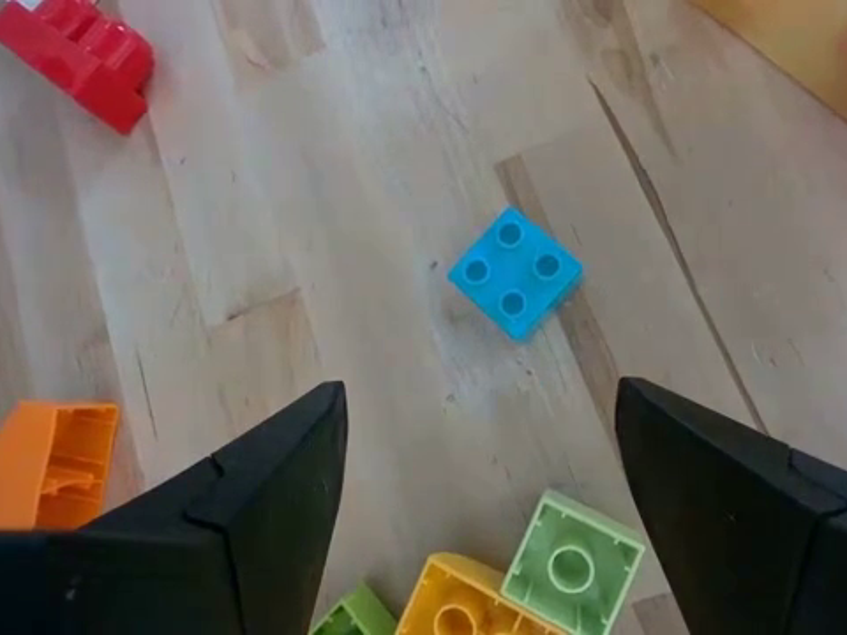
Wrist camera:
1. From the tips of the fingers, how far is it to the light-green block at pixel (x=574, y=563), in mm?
approximately 86 mm
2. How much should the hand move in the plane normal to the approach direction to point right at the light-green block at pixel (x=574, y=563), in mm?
29 mm right, then 72 mm down
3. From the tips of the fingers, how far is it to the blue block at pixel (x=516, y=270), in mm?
approximately 83 mm
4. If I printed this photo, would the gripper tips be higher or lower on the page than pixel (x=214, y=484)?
higher
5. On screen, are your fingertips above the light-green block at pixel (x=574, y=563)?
yes
